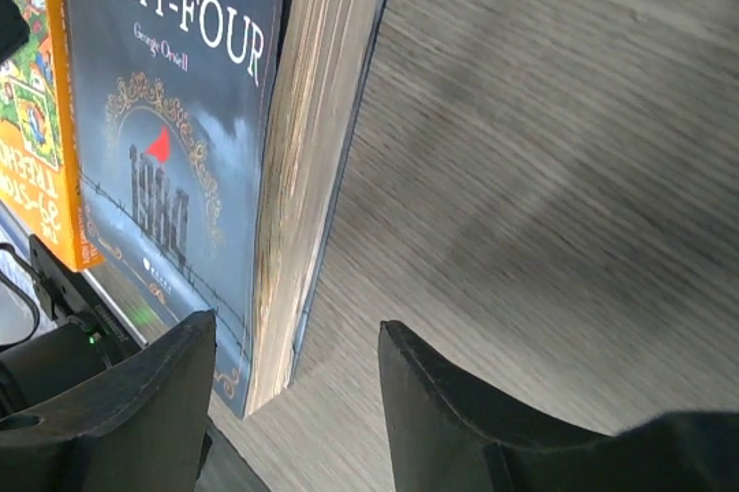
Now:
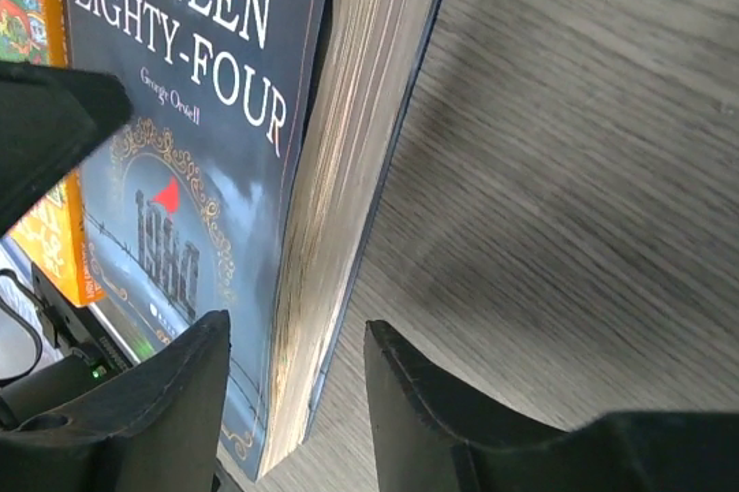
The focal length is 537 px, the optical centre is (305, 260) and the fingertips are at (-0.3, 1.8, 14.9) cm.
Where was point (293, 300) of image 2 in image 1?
[273, 227]
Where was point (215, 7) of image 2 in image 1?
out of view
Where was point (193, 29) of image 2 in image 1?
out of view
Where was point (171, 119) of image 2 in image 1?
[161, 69]
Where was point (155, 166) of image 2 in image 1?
[147, 118]
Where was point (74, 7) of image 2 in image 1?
out of view
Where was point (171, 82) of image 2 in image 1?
[162, 33]
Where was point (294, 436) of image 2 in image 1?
[279, 378]
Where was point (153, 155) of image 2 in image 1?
[146, 107]
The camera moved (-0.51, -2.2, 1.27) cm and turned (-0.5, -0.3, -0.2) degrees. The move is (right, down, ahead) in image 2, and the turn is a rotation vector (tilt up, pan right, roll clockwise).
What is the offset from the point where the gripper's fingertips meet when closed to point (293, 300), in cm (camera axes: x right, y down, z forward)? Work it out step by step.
Match in image 1: (273, 227)
Lens distortion: small
Corrected for the turn = (273, 227) rotated by (0.5, 0.3, 0.2) degrees = (276, 222)
Shift in y = 222 - 300 = -78 px
Pixels from centre = 222 - 260 = -38 px
Depth = (focal length * move down - pixels from centre * move ahead) / shift = (537 * (-2.2) - (-38) * 1.27) / (-78) = (-1181.4 - (-48.26)) / (-78) = -1133.14 / (-78) = 14.5 cm
Right of the camera = (x - centre x) * depth / focal length = (293 - 305) * 14.5 / 537 = -0.3 cm
Down from the camera = (y - centre y) * depth / focal length = (300 - 260) * 14.5 / 537 = 1.1 cm
From the fingertips = (right, down, depth) - fingertips = (-0.3, 1.1, 14.5) - (-0.3, 1.8, 14.9) = (0.0, -0.7, -0.4) cm
Between the fingers? yes
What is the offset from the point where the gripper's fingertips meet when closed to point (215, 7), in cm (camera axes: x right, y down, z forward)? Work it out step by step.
Match in image 1: out of view, so can't triangulate
Estimated depth ≈ 13.3 cm
Right of the camera = (x - centre x) * depth / focal length = (215 - 305) * 13.3 / 537 = -2.2 cm
Down from the camera = (y - centre y) * depth / focal length = (7 - 260) * 13.3 / 537 = -6.3 cm
From the fingertips = (right, down, depth) - fingertips = (-2.2, -6.3, 13.3) - (-0.3, 1.8, 14.9) = (-1.9, -8.1, -1.6) cm
Between the fingers? no
